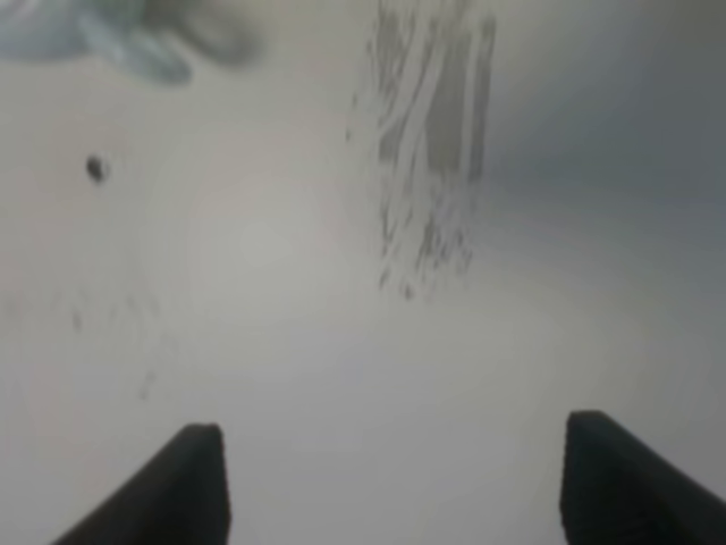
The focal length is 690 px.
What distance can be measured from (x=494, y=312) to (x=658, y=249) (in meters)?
0.070

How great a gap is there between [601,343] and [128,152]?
0.211 m

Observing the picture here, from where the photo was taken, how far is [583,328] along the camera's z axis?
290 mm

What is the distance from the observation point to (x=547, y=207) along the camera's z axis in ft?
0.917

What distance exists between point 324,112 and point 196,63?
54 mm

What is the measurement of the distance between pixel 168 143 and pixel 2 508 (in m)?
0.195

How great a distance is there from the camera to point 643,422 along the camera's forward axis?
297mm

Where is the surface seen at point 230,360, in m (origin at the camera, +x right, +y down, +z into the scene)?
(-0.059, 0.038, 0.304)

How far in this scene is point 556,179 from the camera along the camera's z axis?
0.907 feet

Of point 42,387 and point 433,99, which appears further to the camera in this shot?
point 42,387

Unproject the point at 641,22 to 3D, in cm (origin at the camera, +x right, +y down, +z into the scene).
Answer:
(10.4, -9.5, 26.2)

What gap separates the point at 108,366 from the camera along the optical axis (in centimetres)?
30.9

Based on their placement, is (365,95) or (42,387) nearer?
(365,95)

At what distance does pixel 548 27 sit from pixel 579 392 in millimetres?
149

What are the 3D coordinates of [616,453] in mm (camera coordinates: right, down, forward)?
(39, 28, 109)

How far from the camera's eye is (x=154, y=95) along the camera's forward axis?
11.03 inches

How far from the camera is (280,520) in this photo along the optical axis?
0.322 metres

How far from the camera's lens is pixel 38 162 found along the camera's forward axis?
28.9cm

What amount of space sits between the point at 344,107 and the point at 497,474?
0.564 feet

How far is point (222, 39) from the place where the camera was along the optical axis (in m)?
0.271

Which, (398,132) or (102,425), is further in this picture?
(102,425)
